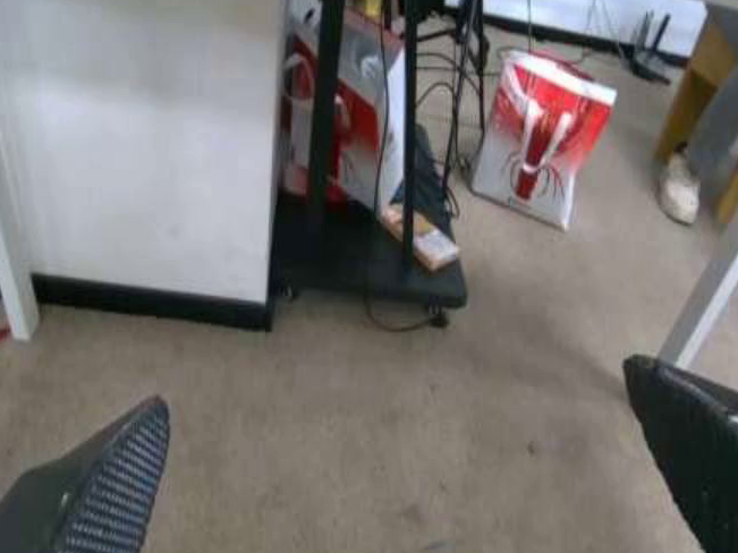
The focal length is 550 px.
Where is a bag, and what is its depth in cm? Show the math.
Position in the image: (549, 110)
Endpoints: (489, 118), (587, 154)
Apparent size = sqrt((587 - 489)^2 + (154 - 118)^2) = 104 px
Real size ≈ 26.5 cm
Depth = focal length * real size / apparent size = 550 * 26.5 / 104 = 140.1 cm
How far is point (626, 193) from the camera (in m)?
1.800
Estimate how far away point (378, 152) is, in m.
1.099
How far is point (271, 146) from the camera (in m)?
0.906
